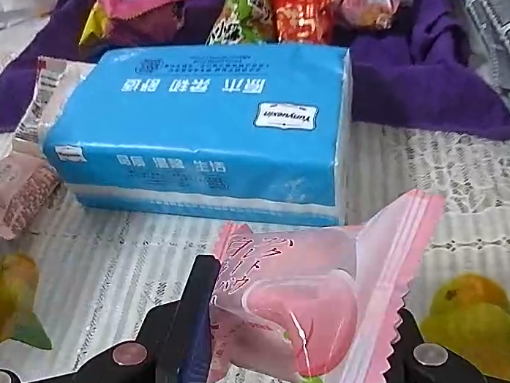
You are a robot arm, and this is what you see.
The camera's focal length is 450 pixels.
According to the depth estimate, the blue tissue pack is eight inches from the camera.
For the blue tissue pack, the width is four inches.
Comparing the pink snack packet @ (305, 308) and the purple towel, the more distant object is the purple towel.
